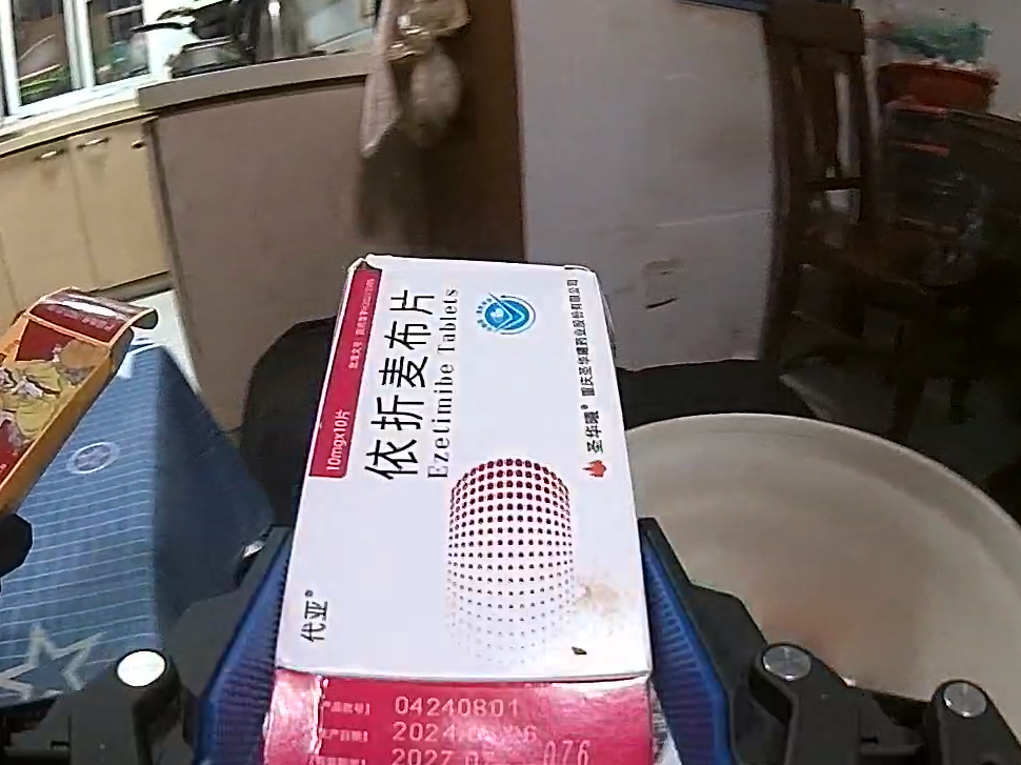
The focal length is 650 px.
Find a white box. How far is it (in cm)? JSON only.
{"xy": [462, 621], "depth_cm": 9.4}
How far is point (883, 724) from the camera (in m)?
0.064
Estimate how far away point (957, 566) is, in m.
0.230
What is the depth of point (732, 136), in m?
1.165
